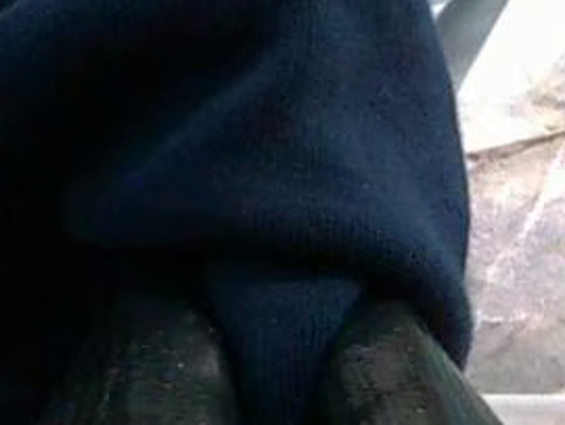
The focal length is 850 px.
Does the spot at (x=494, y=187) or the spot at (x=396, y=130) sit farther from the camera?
I'd go with the spot at (x=494, y=187).
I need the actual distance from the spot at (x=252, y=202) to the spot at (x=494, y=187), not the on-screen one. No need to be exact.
Close to 41 inches.
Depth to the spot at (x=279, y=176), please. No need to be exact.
The depth is 3 inches.
